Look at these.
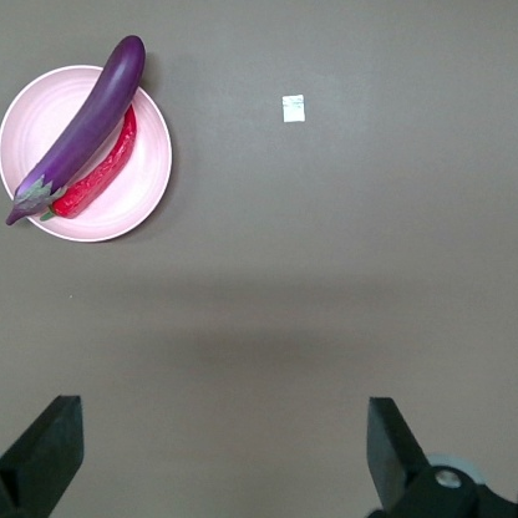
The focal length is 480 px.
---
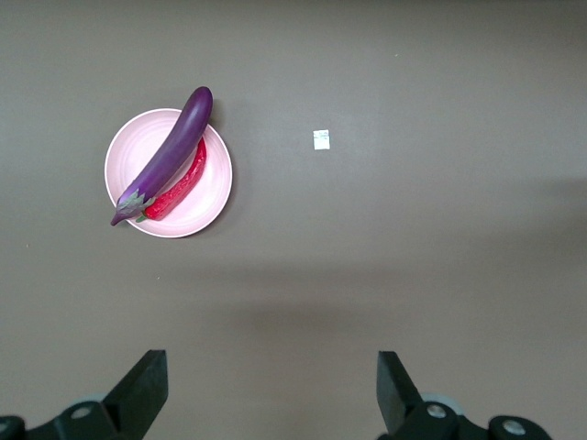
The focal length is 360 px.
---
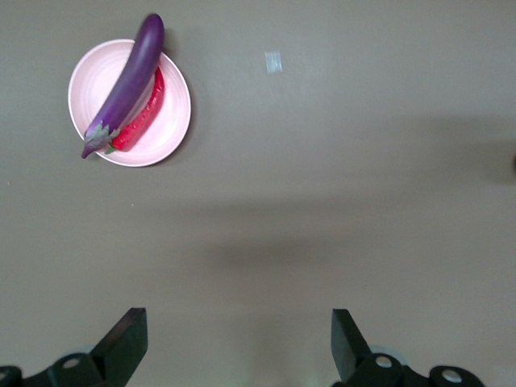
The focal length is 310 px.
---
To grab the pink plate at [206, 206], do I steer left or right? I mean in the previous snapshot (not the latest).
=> left
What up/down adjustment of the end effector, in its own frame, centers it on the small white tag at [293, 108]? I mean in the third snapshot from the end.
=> up by 0.161 m
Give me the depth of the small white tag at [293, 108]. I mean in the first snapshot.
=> roughly 0.563 m
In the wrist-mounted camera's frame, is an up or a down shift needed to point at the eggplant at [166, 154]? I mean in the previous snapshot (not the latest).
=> up
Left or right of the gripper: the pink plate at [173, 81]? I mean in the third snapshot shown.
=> left
